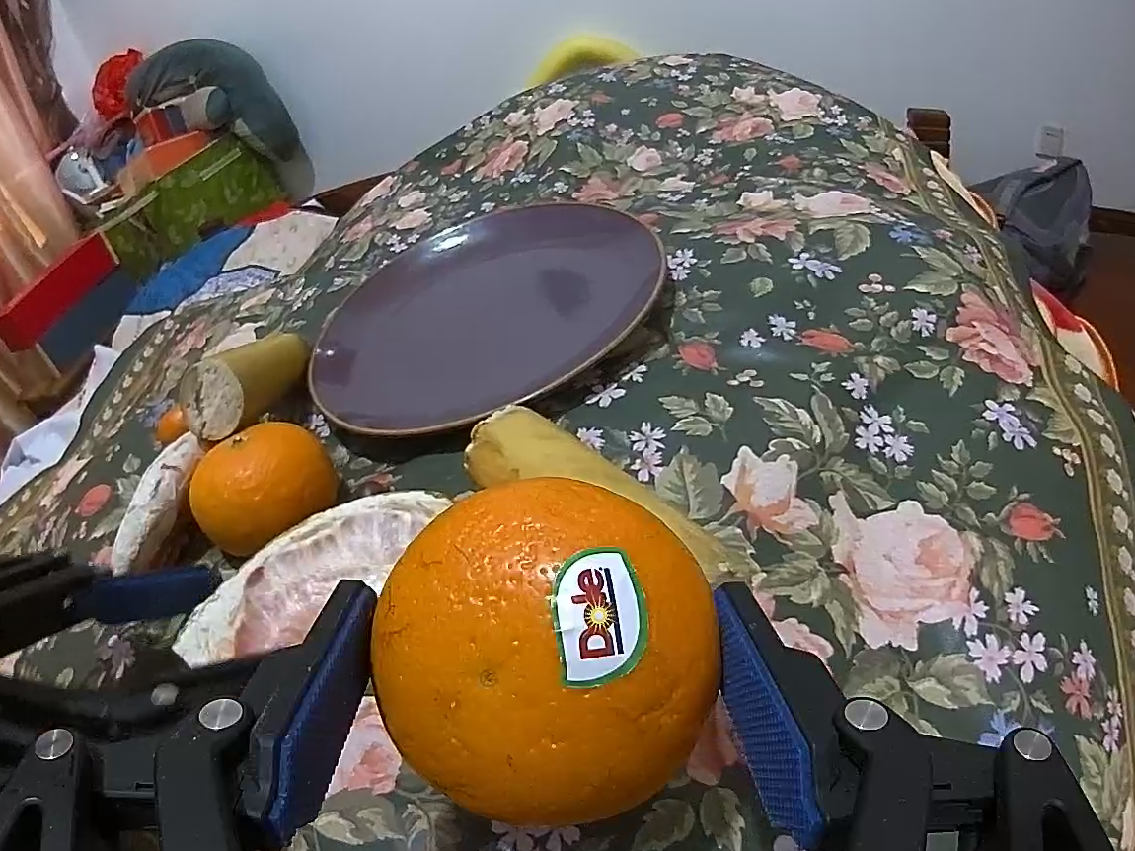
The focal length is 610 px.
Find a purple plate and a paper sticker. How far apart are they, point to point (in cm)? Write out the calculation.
Purple plate: at (492, 312), depth ≈ 32.7 cm
Paper sticker: at (596, 606), depth ≈ 9.5 cm
Difference across the image ≈ 10.3 cm
Depth difference = 32.7 - 9.5 = 23.2 cm
Distance = sqrt(difference across the image^2 + depth difference^2) = sqrt(10.3^2 + 23.2^2) = 25.4 cm
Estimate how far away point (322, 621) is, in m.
0.098
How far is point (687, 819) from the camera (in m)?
0.128
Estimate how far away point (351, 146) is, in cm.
158.6
